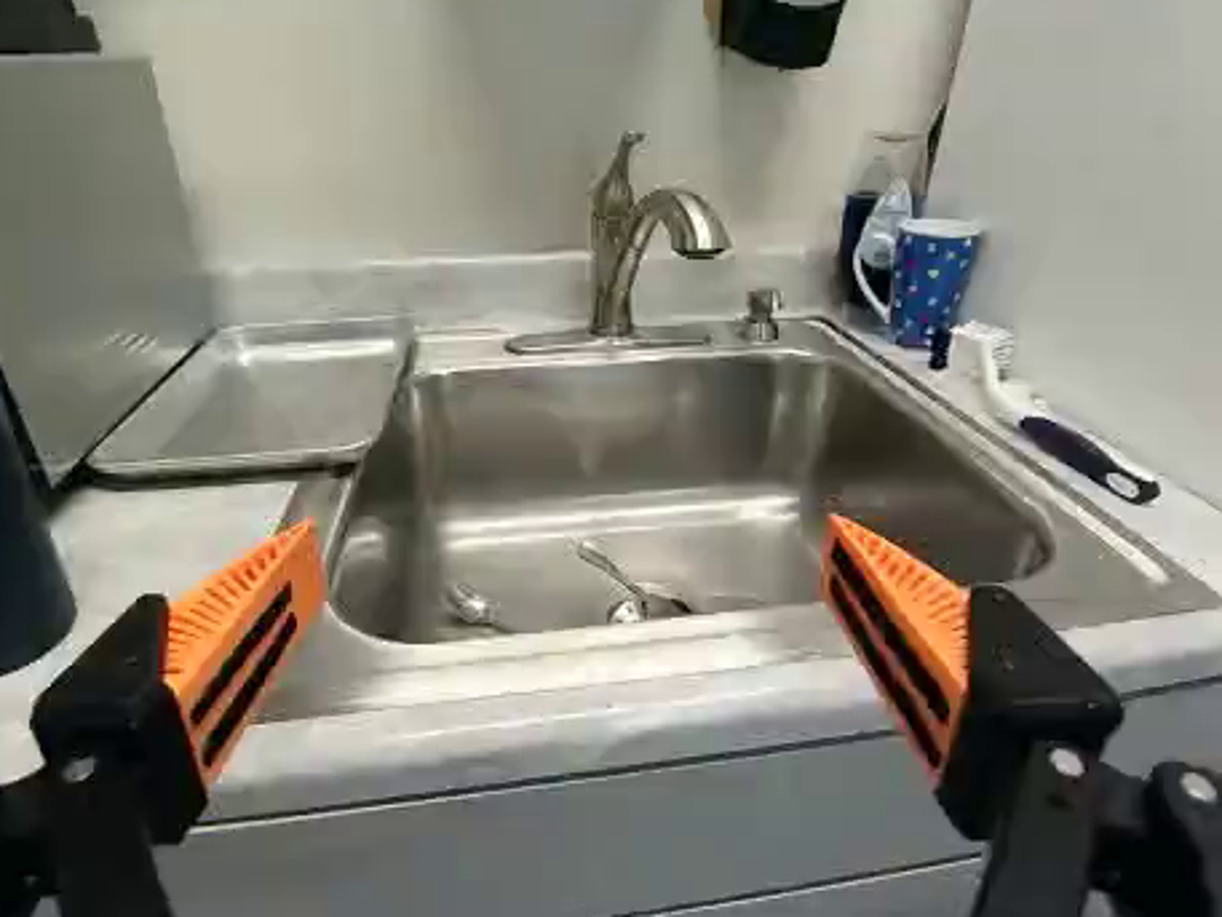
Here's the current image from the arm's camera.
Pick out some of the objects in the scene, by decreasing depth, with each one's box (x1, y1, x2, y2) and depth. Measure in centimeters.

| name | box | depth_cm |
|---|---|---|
| stainless steel sink | [297, 321, 1217, 655] | 82.6 |
| blue patterned mug | [858, 219, 984, 348] | 73.5 |
| metal faucet | [508, 131, 730, 353] | 72.4 |
| metal spoon | [575, 540, 693, 623] | 70.4 |
| dish brush | [955, 321, 1160, 505] | 68.7 |
| metal tray | [88, 318, 412, 481] | 68.0 |
| metal spoon | [444, 583, 513, 634] | 67.9 |

